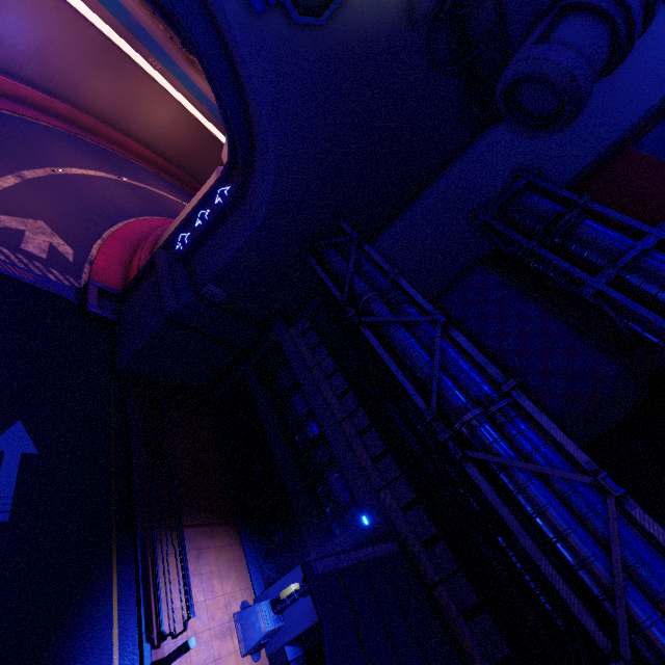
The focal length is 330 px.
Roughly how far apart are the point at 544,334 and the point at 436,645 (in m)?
10.0

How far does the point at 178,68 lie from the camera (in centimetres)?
3250

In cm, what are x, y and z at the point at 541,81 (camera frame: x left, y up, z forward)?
(-614, 736, 975)

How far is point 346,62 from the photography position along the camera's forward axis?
1020cm

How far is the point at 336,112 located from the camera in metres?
11.0

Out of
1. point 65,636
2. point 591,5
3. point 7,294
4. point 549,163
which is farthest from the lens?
point 549,163

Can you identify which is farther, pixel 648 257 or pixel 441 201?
pixel 441 201

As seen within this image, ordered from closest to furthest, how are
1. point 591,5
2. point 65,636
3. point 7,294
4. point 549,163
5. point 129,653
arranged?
1. point 65,636
2. point 129,653
3. point 591,5
4. point 7,294
5. point 549,163

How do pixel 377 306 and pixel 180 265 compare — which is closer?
pixel 377 306

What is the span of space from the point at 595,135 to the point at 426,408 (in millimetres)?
13535

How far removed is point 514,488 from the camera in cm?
713

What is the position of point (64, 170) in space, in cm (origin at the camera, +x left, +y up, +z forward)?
(1822, 1100, 2264)

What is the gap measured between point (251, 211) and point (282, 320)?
485 centimetres

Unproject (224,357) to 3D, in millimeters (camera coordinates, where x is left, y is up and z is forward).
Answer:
(5006, -1185, 15477)

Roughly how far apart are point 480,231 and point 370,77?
7.40m

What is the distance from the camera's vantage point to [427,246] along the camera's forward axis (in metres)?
14.6

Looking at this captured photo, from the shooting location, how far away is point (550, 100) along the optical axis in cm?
1009

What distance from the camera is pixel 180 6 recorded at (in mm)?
9711

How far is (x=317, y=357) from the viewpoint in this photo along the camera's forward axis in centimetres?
1345

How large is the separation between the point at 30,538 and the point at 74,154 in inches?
1131

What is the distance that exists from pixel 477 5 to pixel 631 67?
24.0 ft

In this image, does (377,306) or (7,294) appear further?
(7,294)

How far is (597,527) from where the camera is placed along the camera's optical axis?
6840mm
